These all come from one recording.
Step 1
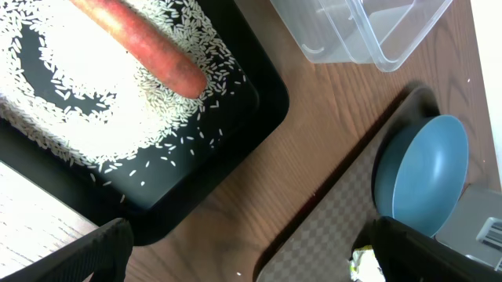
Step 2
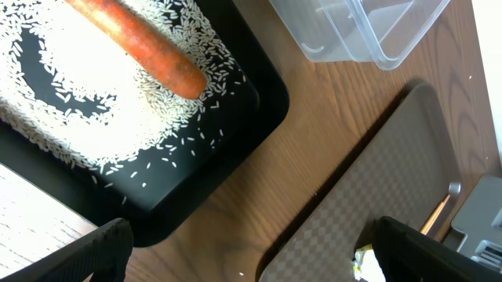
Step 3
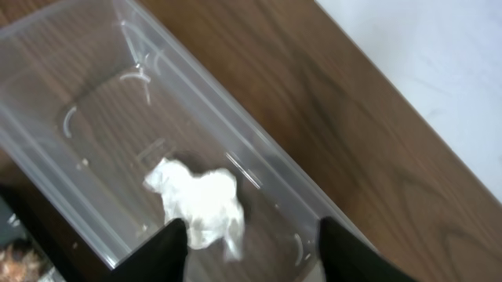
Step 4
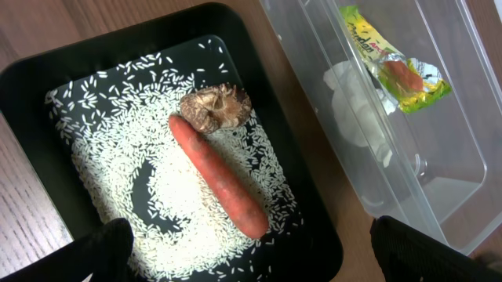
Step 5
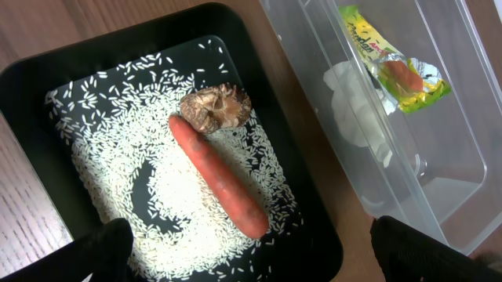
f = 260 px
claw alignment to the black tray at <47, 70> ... 15.4 cm left and 3.7 cm up
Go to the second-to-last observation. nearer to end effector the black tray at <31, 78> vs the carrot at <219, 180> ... The carrot
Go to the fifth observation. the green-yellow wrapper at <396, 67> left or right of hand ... Right
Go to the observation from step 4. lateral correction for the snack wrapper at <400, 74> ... Right
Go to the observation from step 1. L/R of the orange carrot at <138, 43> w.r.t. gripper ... Left
